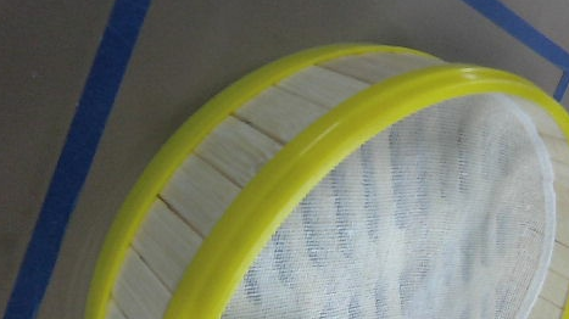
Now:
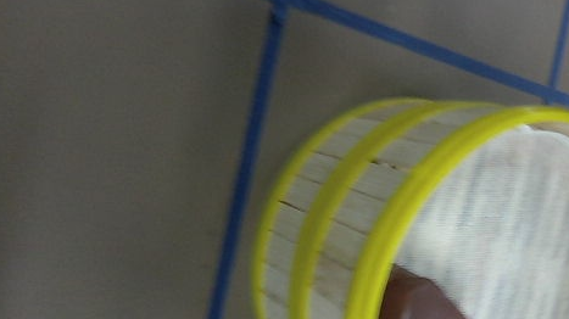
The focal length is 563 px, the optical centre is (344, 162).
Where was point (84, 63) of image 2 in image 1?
out of view
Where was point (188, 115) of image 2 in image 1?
out of view
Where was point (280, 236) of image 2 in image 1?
[145, 265]
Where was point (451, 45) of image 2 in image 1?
out of view
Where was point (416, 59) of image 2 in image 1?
out of view
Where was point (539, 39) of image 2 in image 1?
out of view
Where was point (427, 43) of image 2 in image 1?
out of view
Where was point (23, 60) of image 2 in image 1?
out of view
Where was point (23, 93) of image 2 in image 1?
out of view
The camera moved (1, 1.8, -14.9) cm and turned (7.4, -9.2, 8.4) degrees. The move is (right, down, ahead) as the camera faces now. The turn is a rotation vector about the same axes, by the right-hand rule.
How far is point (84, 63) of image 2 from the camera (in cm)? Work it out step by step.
In image 1: out of view, so can't triangulate
Depth by eye ~ 28.8 cm
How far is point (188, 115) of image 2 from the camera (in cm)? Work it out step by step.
In image 1: out of view, so can't triangulate
Depth by eye ~ 31.8 cm
